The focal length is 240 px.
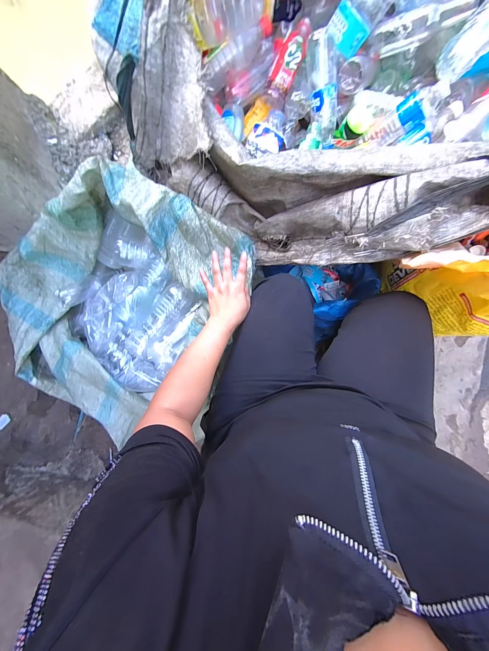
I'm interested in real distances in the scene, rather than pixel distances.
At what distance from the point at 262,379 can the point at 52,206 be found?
26.68 inches

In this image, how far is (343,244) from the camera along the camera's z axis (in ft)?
1.635

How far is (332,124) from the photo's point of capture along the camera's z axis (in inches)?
23.26

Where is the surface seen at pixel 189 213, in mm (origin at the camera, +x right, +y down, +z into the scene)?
(-127, -258, 565)

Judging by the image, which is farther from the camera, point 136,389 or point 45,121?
point 45,121

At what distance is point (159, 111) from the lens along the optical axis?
541 mm

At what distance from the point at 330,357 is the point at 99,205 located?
753mm

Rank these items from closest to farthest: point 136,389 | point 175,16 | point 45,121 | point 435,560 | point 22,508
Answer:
point 435,560
point 175,16
point 136,389
point 22,508
point 45,121

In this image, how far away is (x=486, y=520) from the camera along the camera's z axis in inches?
7.32

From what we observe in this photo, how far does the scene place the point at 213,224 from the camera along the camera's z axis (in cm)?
56.2

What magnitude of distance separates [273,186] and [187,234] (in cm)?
21.9

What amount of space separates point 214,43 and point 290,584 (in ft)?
2.921

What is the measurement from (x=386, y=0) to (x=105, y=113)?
116.8 cm

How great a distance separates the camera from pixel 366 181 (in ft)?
1.601

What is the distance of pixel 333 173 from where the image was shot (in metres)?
0.452

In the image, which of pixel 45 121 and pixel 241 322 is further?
pixel 45 121

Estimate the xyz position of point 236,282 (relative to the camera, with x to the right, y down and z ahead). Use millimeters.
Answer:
(-16, -85, 486)

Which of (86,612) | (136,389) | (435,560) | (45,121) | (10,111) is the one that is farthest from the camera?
(45,121)

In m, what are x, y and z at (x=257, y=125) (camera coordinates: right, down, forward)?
(0.032, -0.503, 0.612)

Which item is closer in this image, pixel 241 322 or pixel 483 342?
pixel 241 322

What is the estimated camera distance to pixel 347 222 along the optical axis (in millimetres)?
475

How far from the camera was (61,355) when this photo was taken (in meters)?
0.710

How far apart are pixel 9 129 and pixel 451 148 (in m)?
1.372
